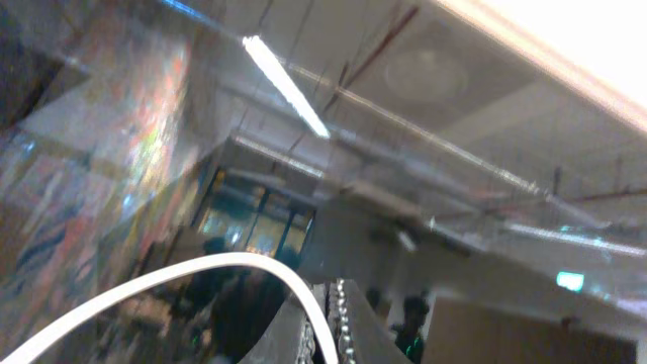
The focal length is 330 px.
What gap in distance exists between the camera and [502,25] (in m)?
0.793

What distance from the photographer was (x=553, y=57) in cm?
80.9

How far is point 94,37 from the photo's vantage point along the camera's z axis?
98.0cm

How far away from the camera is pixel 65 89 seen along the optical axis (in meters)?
0.934

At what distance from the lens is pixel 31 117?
0.867 meters

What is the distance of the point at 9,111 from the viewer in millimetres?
804

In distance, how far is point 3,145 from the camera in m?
0.821

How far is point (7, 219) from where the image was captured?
91.4cm

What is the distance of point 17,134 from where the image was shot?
0.847 m
